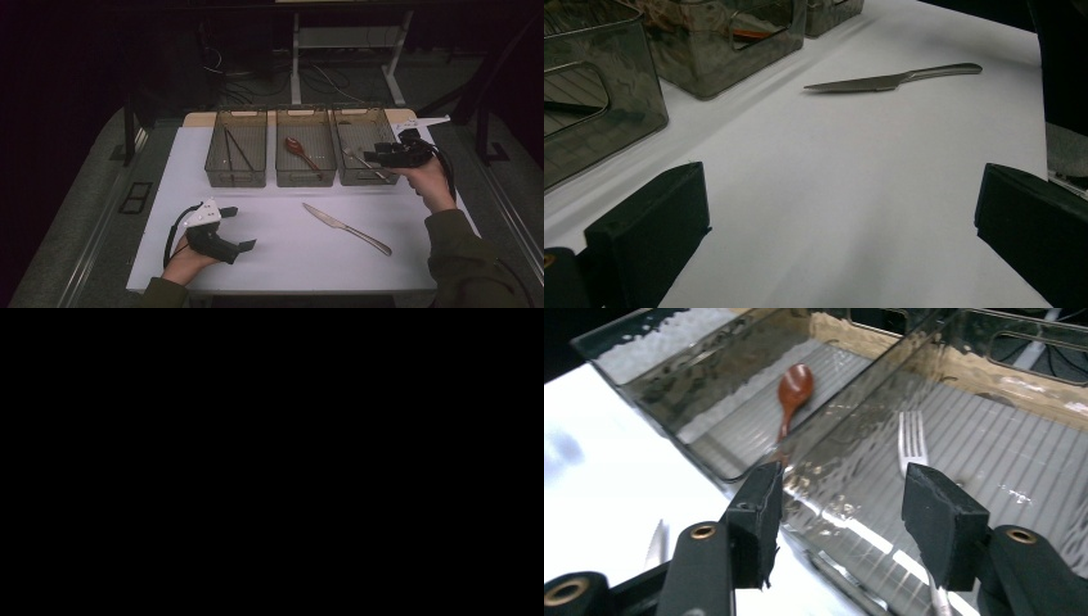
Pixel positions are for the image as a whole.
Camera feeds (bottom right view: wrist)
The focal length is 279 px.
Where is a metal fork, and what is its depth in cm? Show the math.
Position in the image: (915, 444)
Endpoints: (899, 445), (924, 441)
Size in pixels = sqrt((924 - 899)**2 + (445 - 441)**2) = 25 px
Actual size ~ 2.2 cm
Distance = focal length * actual size / size in pixels = 279 * 2.2 / 25 = 24.6 cm
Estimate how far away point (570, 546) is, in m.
0.252
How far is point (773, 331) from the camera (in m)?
0.324
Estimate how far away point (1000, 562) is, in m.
0.060
